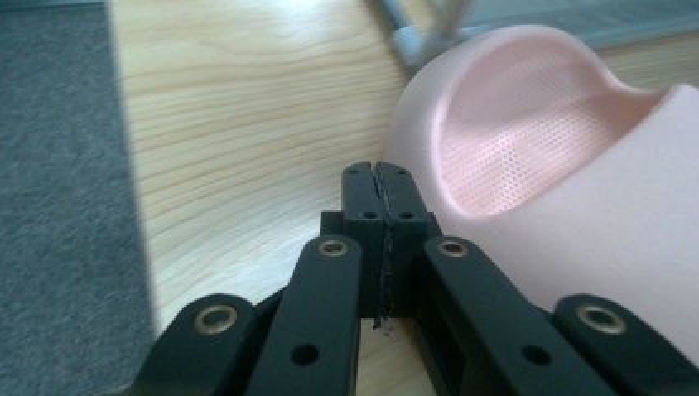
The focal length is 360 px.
Let me know the depth of the wooden table located at 247,125. Tell me briefly. Answer: 5.2 inches from the camera.
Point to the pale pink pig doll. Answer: The camera can't see the pale pink pig doll from here.
